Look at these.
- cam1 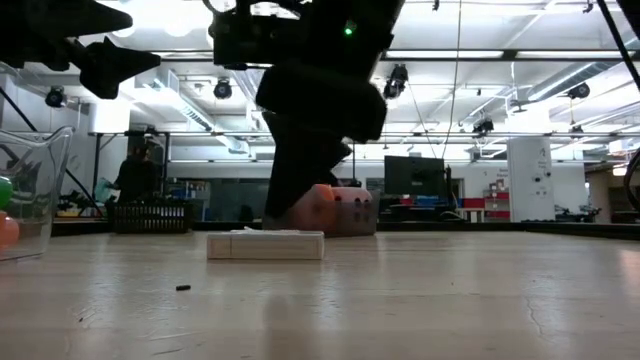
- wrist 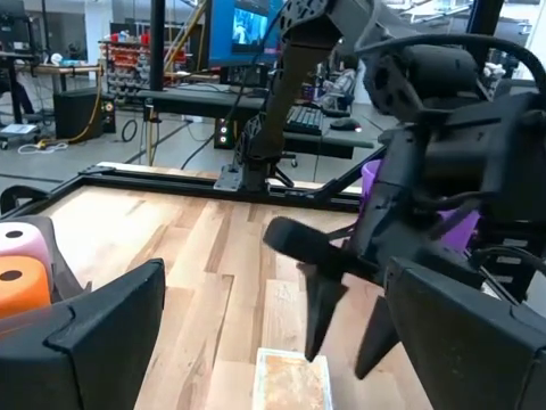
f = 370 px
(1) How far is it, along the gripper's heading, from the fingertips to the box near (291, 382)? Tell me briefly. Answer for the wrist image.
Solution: About 17.2 cm along the axis.
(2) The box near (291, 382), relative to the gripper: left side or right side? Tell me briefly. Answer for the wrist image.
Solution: Right.
